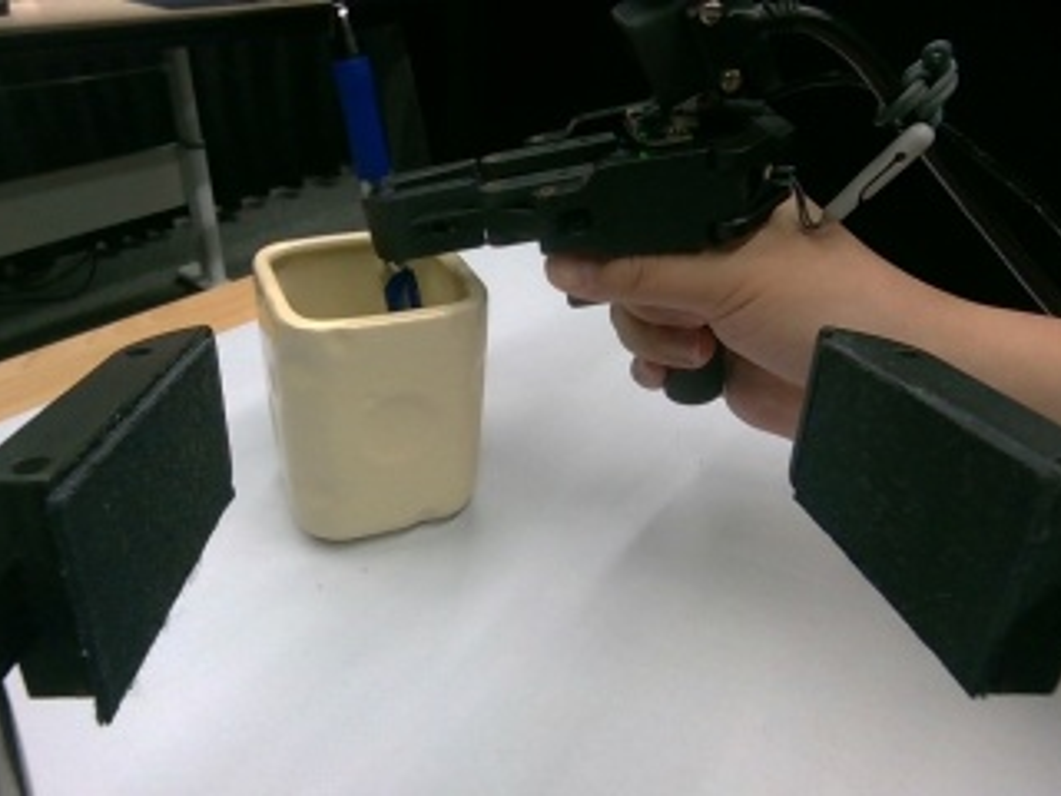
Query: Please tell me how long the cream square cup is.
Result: 0.129 m
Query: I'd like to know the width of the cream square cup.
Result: 0.082 m
